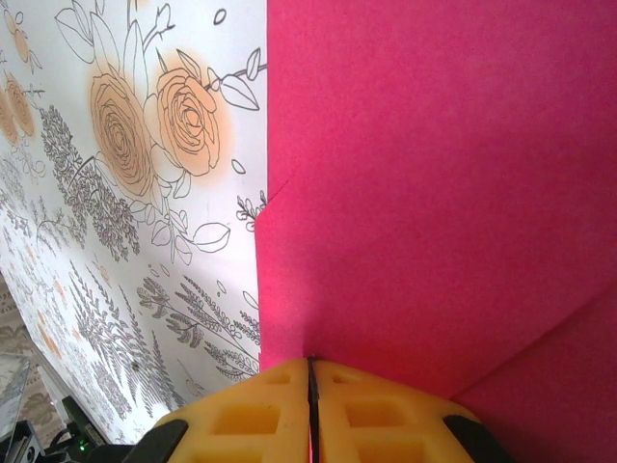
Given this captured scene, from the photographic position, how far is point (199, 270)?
0.12 metres

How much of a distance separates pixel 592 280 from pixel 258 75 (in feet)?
0.21

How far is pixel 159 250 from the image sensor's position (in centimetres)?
13.1

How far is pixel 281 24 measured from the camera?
6.4 cm

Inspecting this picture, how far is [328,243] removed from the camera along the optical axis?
0.07 meters

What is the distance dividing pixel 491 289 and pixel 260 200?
50 mm

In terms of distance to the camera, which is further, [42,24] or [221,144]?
[42,24]

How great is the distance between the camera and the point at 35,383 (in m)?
0.66

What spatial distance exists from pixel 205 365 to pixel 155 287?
3.5 centimetres

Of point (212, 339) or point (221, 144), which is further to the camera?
point (212, 339)

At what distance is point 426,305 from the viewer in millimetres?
66

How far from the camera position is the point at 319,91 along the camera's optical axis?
0.06 meters

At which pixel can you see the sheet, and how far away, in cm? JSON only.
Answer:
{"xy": [434, 174], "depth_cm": 5.7}

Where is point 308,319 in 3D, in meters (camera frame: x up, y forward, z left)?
(-0.020, 0.086, 0.001)

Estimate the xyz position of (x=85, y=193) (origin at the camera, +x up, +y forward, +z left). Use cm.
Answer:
(1.6, 16.2, 9.8)

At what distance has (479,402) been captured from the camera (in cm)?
6.5

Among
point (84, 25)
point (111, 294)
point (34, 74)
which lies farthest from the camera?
point (111, 294)

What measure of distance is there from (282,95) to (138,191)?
0.08 m
